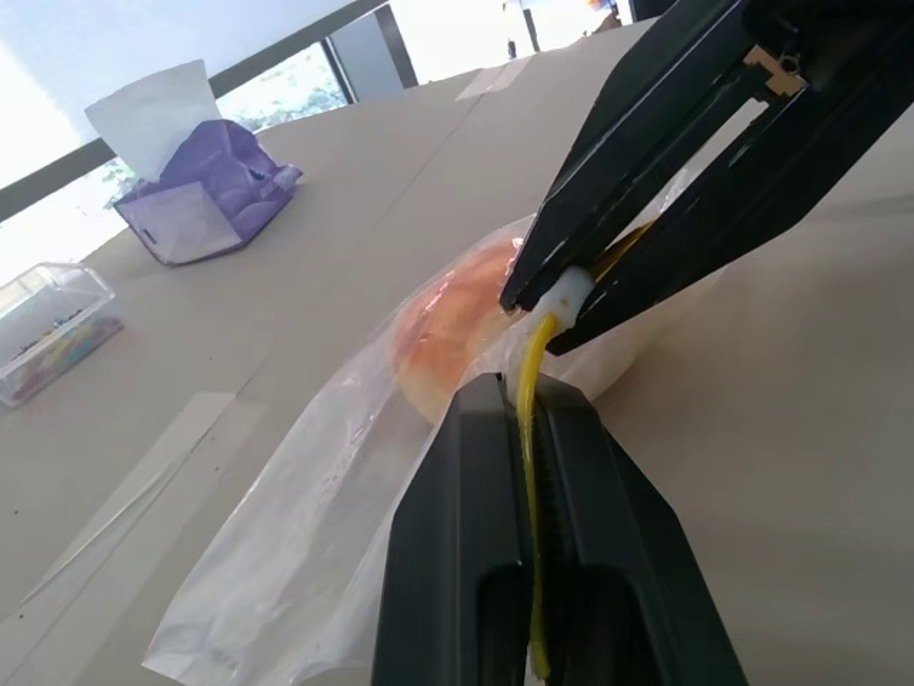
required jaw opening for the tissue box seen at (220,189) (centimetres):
8.2
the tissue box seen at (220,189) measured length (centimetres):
12.4
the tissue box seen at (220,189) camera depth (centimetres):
41.2
